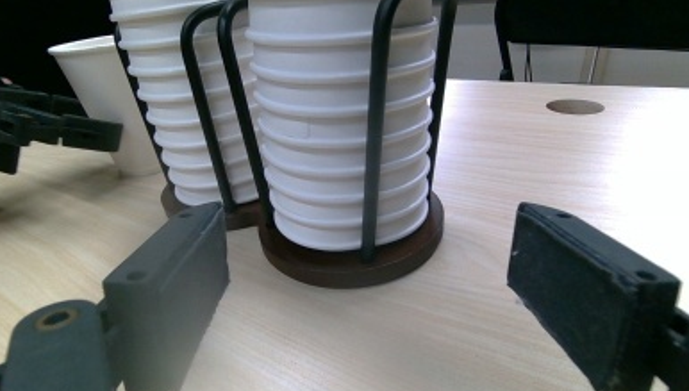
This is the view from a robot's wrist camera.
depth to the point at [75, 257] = 23.3 centimeters
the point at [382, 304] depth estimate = 18.0 centimeters
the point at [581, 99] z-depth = 40.4 centimeters
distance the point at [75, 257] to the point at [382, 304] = 19.1 centimeters
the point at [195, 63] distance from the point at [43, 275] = 15.4 centimeters
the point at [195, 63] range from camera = 19.6 centimeters
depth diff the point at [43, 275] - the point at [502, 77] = -86.8 centimeters
